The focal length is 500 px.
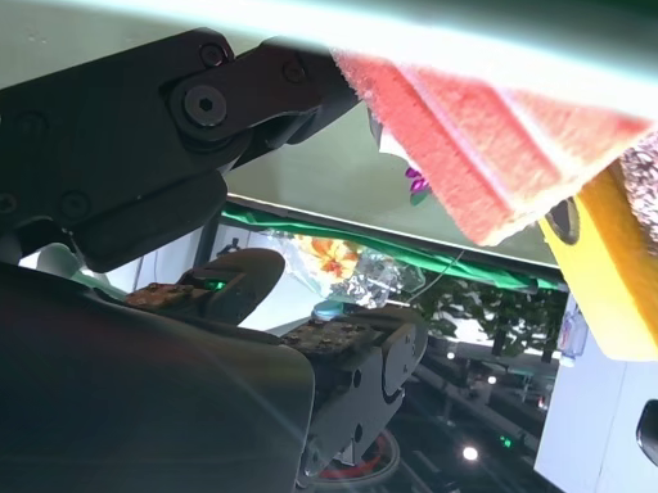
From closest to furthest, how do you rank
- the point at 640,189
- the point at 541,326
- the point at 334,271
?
the point at 640,189 < the point at 334,271 < the point at 541,326

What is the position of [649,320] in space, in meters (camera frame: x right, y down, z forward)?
(0.057, 0.013, 0.090)

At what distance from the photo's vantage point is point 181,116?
77 mm

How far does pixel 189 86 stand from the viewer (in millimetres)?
78

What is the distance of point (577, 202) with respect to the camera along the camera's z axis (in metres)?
0.097

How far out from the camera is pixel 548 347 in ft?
13.816

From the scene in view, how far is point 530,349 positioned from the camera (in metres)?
4.219

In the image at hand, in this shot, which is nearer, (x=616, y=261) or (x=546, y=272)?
(x=616, y=261)

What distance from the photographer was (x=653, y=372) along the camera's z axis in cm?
206.1

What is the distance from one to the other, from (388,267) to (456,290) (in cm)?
328.2

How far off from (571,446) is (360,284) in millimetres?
1982

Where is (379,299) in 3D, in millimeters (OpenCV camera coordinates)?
(99, 104, 987)

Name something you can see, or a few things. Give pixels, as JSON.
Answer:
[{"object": "pink cake", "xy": [476, 154]}]

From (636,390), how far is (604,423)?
0.221m

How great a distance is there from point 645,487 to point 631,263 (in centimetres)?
245.8

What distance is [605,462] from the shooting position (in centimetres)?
219.5

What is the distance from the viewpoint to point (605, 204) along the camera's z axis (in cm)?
9.4

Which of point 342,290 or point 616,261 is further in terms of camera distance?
point 342,290
